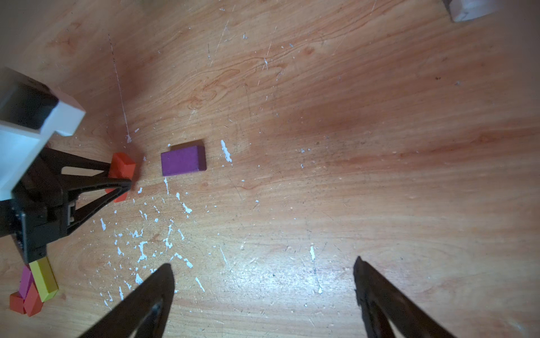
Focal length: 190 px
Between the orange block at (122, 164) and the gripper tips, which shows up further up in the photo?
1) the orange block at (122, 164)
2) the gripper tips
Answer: 1)
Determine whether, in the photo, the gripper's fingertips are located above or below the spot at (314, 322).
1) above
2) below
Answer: 1)
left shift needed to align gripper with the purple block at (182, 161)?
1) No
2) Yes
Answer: 2)
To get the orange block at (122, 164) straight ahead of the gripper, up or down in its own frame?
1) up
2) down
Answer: 2)
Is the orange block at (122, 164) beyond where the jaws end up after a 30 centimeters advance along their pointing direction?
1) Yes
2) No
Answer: 2)
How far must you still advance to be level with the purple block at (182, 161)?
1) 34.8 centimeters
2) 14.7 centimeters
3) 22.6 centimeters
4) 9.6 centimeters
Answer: 2)
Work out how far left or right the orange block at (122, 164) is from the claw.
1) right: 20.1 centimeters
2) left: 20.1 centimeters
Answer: 2)
